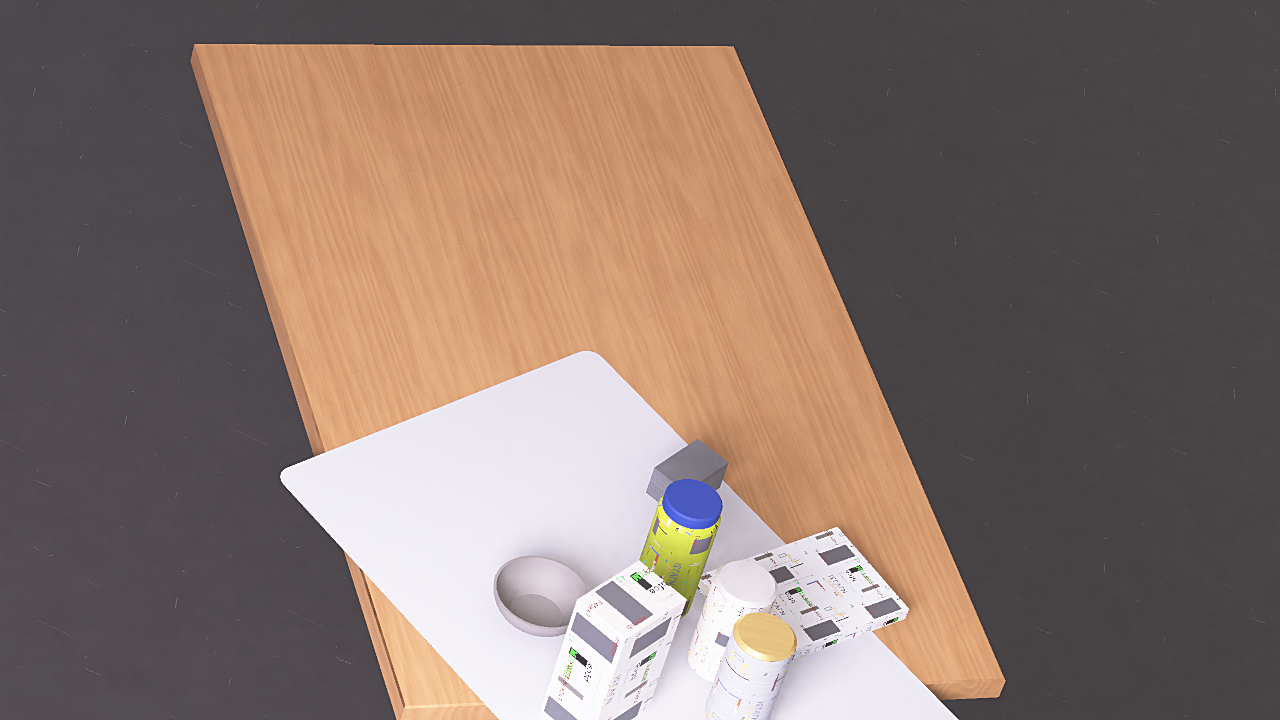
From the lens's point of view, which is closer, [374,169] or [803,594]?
[803,594]

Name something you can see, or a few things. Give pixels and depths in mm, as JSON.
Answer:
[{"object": "block", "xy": [688, 467], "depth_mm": 5115}, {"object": "can", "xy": [752, 669], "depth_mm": 4828}]

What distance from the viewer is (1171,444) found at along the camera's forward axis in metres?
6.799

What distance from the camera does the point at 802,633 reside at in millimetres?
5007

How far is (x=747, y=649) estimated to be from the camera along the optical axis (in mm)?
4819

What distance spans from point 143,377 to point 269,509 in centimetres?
27.3

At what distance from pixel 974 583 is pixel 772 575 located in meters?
1.472

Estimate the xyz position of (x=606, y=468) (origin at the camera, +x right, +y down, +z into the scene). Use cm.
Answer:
(-3.5, 11.5, 513.9)

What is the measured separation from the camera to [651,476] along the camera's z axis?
5111mm

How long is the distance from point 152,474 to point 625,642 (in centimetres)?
166.4

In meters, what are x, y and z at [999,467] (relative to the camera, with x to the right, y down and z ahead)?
(0.494, 0.148, 6.678)

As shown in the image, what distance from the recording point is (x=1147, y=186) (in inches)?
283.97

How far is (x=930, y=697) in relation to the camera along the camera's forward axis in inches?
197.05

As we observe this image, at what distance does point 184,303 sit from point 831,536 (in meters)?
1.643

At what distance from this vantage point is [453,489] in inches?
199.24

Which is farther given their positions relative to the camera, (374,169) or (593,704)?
(374,169)

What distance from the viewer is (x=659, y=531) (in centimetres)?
491.8

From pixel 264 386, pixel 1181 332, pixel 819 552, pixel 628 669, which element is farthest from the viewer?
pixel 1181 332
